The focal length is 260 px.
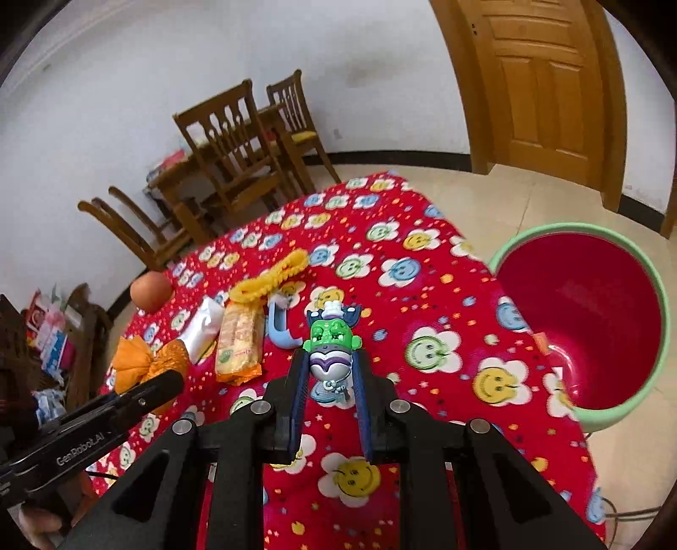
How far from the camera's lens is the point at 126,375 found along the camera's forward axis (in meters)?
0.14

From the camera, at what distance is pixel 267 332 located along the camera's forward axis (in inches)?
9.44

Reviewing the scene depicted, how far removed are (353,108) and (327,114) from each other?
29.1cm

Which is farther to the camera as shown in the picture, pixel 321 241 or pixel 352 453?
pixel 321 241

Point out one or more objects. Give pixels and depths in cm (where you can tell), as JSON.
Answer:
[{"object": "white tissue pack", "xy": [205, 326], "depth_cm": 25.4}, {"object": "cracker packet", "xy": [239, 339], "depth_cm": 21.7}, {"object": "red bin", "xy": [635, 381]}]

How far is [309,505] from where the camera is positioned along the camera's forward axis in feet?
0.39

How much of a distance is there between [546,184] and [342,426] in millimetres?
1679

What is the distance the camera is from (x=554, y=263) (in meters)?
0.25

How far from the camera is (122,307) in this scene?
194.7 cm

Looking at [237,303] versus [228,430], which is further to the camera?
[237,303]

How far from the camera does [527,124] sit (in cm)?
97.7

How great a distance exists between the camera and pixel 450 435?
64 millimetres

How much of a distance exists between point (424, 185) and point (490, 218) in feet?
1.71

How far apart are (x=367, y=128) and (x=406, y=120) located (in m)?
0.36

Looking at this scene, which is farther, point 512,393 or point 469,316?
point 469,316

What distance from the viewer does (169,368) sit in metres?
0.15

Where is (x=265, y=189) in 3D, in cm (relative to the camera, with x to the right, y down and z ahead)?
(-34.4, -51.1, 124.3)

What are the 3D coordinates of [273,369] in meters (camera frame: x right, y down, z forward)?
(-0.050, 0.066, 0.207)
